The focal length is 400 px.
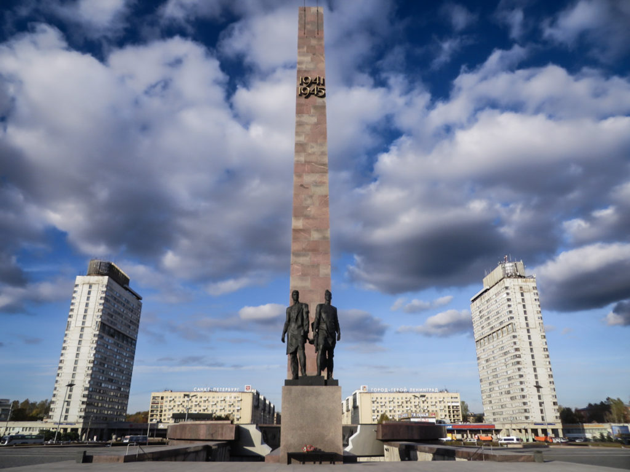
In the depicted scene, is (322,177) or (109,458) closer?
(109,458)

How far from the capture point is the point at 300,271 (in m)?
19.7

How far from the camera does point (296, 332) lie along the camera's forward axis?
13.8 metres

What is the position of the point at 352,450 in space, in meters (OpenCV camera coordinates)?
(1.73, 10.00, 18.78)

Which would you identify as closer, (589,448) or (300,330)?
(300,330)

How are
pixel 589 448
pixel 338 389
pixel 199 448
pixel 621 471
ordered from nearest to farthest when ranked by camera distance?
pixel 621 471 < pixel 338 389 < pixel 199 448 < pixel 589 448

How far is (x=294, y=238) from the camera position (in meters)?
20.1

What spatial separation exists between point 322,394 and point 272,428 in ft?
48.4

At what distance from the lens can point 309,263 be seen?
64.8ft

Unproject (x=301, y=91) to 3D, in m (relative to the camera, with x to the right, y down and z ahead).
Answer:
(-0.75, -8.18, 22.81)

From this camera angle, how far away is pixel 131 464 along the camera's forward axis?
32.8 ft

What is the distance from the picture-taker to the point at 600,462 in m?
17.9

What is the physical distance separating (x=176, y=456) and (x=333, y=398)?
5415mm

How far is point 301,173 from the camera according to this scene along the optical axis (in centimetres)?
2102

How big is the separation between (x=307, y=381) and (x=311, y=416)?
1064mm

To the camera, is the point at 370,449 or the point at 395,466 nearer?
the point at 395,466

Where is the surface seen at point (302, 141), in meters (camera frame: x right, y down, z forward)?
(-0.68, -5.06, 21.64)

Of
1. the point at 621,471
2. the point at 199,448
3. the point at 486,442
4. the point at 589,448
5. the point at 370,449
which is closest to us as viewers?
the point at 621,471

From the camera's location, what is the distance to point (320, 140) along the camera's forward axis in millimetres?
21641

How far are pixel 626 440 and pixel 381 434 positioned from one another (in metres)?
61.2

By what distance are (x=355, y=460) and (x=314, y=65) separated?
66.5 feet

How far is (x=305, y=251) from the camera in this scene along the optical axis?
19891 mm

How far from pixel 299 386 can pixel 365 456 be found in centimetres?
906
